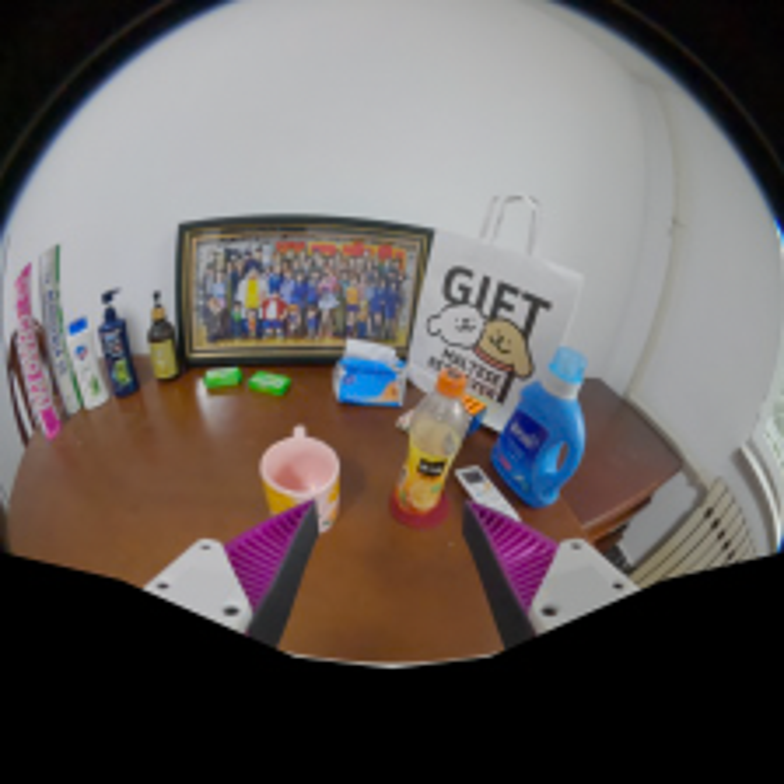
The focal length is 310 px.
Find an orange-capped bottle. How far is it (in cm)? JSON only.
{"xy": [439, 421], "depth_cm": 32.3}
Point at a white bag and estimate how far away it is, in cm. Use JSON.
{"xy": [498, 316], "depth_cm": 52.8}
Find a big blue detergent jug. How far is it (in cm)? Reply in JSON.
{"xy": [547, 421], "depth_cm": 40.2}
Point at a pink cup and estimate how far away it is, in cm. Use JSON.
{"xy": [299, 470], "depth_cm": 39.7}
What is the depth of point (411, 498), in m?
0.389
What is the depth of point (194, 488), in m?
0.367
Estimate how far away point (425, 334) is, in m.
0.650
